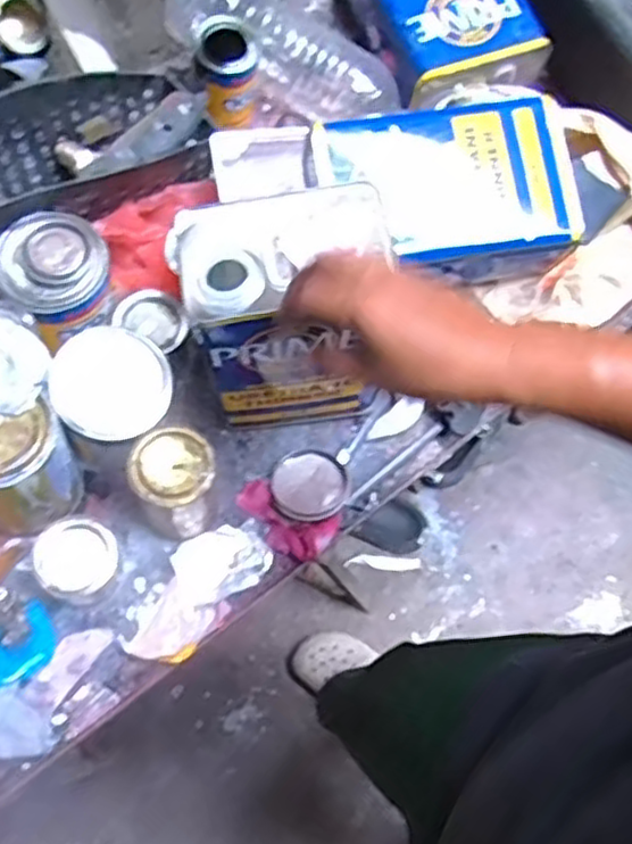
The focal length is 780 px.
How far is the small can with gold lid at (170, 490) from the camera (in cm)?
72.2
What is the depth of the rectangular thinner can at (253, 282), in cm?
70.0
